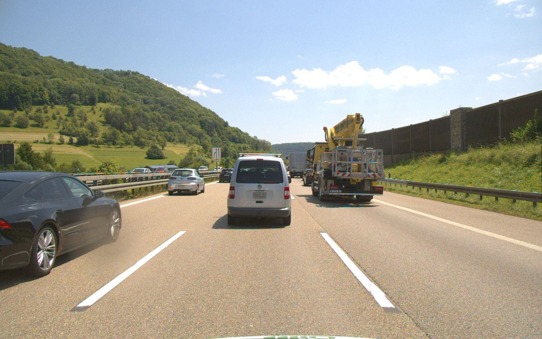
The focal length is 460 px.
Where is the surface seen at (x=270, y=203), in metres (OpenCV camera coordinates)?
(-0.11, 0.89, 11.61)

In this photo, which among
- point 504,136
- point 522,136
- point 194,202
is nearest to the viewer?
point 194,202

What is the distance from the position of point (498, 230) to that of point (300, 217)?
219 inches

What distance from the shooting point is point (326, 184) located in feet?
68.2

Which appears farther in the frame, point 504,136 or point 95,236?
point 504,136

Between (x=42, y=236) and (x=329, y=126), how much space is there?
815 inches

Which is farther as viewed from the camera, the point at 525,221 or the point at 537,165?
the point at 537,165

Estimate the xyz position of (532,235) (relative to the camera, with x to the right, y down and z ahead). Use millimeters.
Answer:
(5949, 1507, 10540)

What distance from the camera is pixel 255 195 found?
38.1 ft

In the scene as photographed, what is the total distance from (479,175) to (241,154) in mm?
18981

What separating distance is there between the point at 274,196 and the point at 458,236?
444 cm

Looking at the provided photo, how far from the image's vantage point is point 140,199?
21.6 metres

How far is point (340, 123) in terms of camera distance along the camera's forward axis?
72.9 ft

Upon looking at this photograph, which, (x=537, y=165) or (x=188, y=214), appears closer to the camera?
(x=188, y=214)

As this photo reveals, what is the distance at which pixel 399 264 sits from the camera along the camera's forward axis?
7266 mm

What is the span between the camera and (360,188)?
2023 cm

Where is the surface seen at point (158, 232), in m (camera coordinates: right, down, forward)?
(-2.76, 1.47, 10.78)

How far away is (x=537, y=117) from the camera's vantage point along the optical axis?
25884 millimetres

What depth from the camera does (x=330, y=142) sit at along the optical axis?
24.6 m

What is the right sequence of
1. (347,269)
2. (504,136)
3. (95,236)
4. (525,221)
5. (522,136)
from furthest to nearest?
(504,136) → (522,136) → (525,221) → (95,236) → (347,269)

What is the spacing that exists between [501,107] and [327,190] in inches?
664

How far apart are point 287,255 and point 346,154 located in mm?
11949

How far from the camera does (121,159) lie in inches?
934
